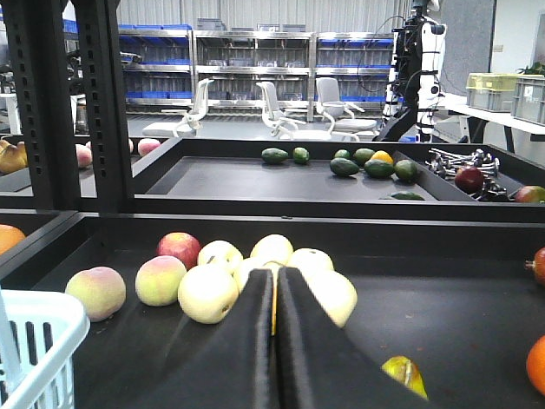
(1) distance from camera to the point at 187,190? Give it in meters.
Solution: 1.183 m
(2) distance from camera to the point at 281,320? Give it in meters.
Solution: 0.098 m
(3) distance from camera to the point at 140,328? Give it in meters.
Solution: 0.609 m
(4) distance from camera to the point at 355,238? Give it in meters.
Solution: 0.824 m
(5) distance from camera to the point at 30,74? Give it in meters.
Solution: 0.783 m
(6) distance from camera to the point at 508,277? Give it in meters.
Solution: 0.763 m
